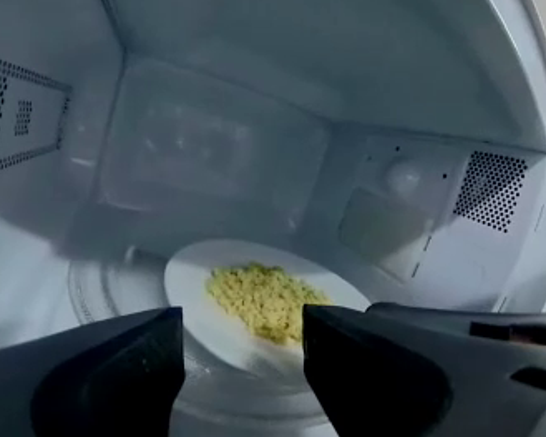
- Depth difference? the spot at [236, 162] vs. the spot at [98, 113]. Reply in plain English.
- About 12 cm further away.
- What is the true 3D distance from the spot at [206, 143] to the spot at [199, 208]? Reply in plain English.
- Close to 8 cm.
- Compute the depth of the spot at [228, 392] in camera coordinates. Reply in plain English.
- 11 cm, roughly.
